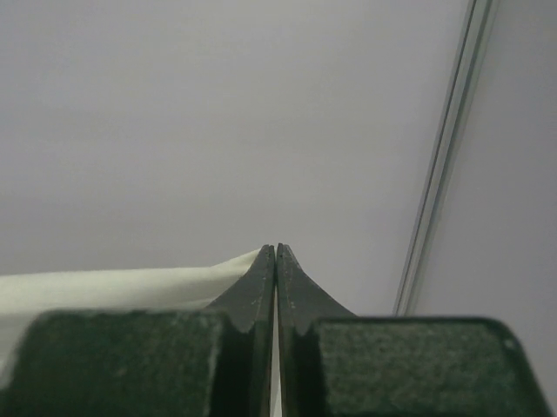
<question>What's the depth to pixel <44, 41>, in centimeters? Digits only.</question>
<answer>47.5</answer>
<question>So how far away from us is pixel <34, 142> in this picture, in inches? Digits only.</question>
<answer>20.8</answer>
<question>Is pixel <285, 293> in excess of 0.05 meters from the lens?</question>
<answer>Yes</answer>
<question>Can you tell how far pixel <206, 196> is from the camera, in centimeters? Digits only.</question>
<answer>59.6</answer>
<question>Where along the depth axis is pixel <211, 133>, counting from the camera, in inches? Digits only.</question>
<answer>21.8</answer>
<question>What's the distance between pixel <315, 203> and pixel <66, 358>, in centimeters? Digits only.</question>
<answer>60.1</answer>
